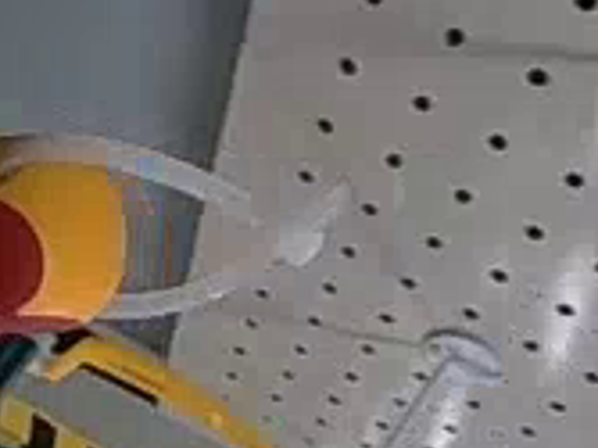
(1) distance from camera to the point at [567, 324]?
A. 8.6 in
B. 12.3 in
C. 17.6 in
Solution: B
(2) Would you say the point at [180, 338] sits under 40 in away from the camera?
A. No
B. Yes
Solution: B
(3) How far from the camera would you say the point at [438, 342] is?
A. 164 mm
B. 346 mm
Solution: B
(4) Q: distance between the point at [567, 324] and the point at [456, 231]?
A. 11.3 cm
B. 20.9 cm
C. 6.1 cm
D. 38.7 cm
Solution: C
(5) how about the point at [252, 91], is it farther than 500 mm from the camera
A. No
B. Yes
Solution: A
